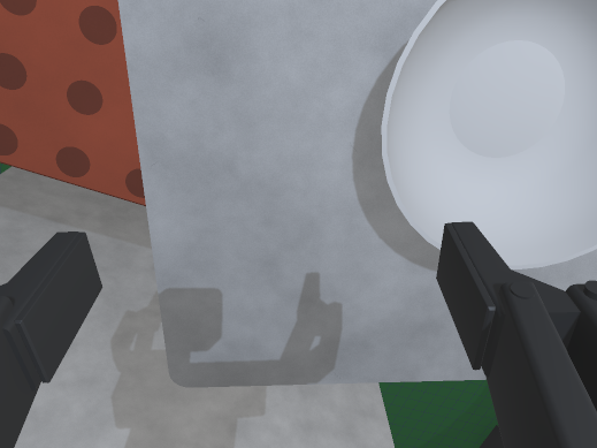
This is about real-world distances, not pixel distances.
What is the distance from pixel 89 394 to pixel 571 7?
63.6 centimetres

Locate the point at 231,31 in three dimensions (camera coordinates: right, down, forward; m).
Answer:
(-0.039, -0.112, 0.270)

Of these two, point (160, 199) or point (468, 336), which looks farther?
point (160, 199)

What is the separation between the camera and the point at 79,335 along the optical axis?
67.2 cm

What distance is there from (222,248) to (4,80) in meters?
0.168

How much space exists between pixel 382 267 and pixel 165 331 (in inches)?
6.91

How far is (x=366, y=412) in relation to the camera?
0.737 meters

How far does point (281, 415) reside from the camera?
67.5 cm

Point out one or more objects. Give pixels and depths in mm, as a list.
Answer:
- bowl (542, 97): 289 mm

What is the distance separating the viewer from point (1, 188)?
910 mm

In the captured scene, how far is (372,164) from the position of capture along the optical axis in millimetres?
310

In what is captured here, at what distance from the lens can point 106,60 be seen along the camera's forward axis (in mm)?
276

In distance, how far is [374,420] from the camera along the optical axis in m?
0.728

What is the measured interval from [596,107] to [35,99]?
0.349 meters

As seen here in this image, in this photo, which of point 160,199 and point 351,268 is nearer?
point 160,199

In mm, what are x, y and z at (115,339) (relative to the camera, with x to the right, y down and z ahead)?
(-265, 167, 689)

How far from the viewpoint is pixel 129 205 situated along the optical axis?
1021 mm
